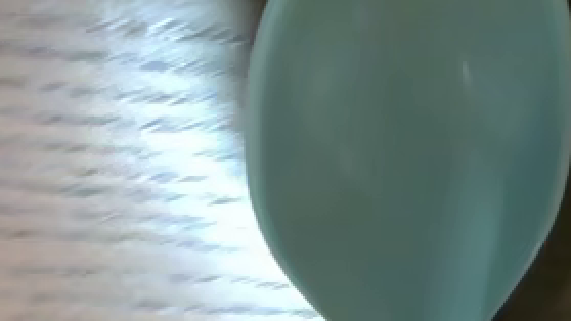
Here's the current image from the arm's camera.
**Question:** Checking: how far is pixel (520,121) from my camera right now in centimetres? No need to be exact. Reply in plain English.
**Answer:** It's roughly 6 centimeters from the lens.

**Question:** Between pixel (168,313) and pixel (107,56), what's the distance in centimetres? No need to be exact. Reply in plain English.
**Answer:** Roughly 4 centimeters in a straight line.

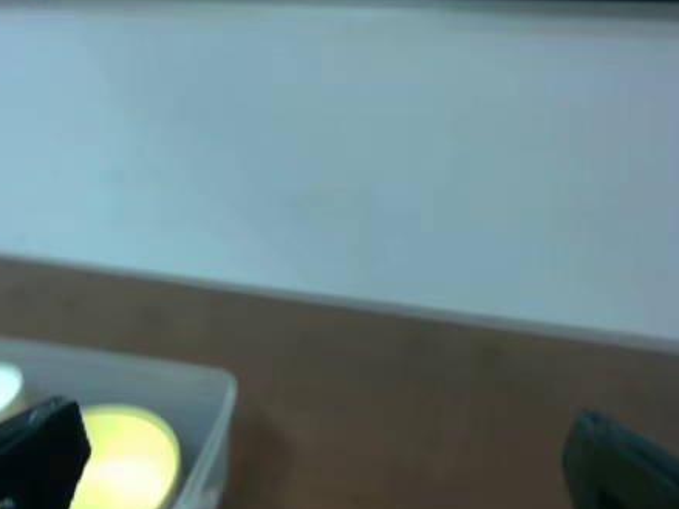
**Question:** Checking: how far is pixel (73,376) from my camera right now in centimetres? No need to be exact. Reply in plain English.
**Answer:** It's roughly 38 centimeters from the lens.

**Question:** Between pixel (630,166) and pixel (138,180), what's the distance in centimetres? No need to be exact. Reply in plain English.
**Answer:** Roughly 60 centimeters in a straight line.

